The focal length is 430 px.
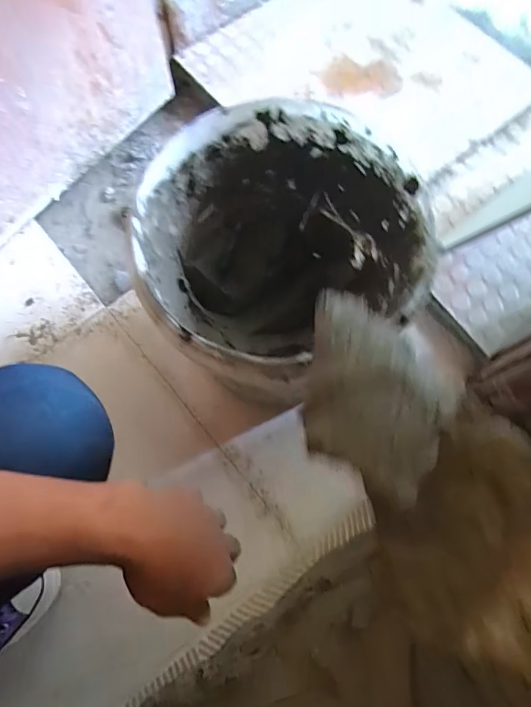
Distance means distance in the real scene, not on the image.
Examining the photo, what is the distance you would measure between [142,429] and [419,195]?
0.488 meters

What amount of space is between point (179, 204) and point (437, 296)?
41.7 centimetres

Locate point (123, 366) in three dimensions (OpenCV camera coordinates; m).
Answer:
(-0.228, 0.021, 0.689)

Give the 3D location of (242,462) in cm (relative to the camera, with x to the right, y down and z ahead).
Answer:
(-3.4, 16.2, 64.4)

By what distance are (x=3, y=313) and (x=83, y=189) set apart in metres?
0.269

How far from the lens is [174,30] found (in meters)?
0.816

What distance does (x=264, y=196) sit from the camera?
1.859 feet

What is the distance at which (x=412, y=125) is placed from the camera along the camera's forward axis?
84.8 centimetres

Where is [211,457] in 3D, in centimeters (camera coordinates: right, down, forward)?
(-8.1, 15.5, 64.0)

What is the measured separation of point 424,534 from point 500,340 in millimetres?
519

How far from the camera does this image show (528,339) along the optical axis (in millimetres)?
555

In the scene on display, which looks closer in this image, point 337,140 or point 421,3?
point 337,140

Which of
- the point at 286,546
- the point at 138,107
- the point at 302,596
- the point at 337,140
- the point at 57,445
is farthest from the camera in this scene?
the point at 138,107

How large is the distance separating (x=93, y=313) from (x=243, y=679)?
1.837 ft

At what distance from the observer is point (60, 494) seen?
0.285m

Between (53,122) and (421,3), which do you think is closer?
(53,122)

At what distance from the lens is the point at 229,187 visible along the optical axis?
0.542 meters

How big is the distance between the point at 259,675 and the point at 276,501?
20.5cm

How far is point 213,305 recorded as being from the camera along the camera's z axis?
0.651 m

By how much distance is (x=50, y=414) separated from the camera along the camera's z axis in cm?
38.4

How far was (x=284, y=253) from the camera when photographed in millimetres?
636

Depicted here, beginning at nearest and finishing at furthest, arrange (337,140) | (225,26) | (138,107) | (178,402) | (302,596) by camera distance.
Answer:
(337,140)
(302,596)
(178,402)
(138,107)
(225,26)
